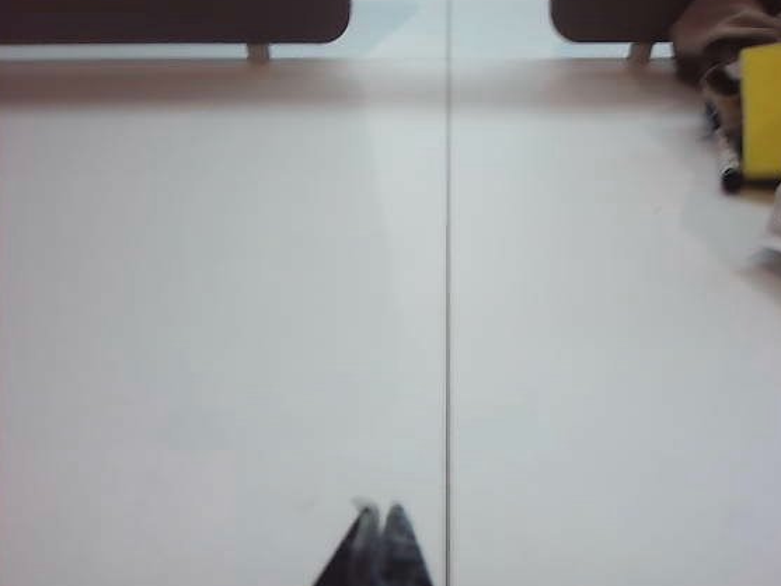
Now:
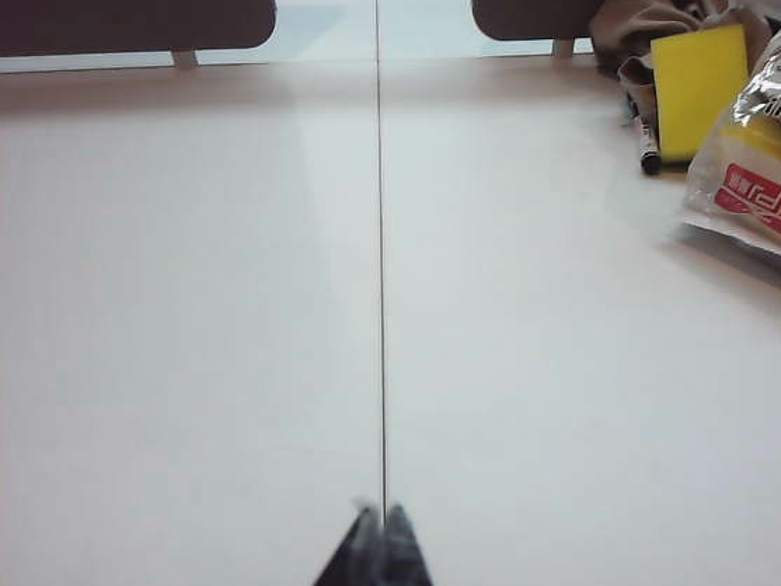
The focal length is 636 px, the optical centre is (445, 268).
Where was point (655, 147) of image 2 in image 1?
[737, 163]
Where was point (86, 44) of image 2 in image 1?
[165, 34]
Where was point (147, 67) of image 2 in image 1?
[223, 60]
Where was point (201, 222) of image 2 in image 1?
[267, 219]
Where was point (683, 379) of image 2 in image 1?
[761, 418]
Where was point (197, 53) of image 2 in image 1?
[270, 47]
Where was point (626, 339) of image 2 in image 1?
[699, 370]
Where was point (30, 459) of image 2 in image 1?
[92, 450]
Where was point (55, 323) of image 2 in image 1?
[124, 313]
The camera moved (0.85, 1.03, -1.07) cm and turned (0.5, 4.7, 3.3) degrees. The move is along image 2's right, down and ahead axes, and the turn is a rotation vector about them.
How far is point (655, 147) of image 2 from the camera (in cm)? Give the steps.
Same point in image 1: (737, 163)
Lens distortion: small
Without the rotation = (737, 163) rotated by (-0.5, -4.7, -3.3) degrees = (670, 157)
Shift in x = 670 - 655 = 15 px
Pixels from centre = 670 - 445 = 225 px
Depth = (focal length * move right - pixels from centre * move ahead) / shift = (636 * 0.85 - 225 * (-1.07)) / 15 = (540.6 - (-240.75)) / 15 = 781.35 / 15 = 52.1 cm
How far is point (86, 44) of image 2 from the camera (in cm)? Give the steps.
Same point in image 1: (165, 34)
Lens distortion: small
Without the rotation = (165, 34) rotated by (-0.5, -4.7, -3.3) degrees = (88, 49)
Shift in y = 49 - 44 = 5 px, too small to triangulate
Estimated depth ~ 63.1 cm
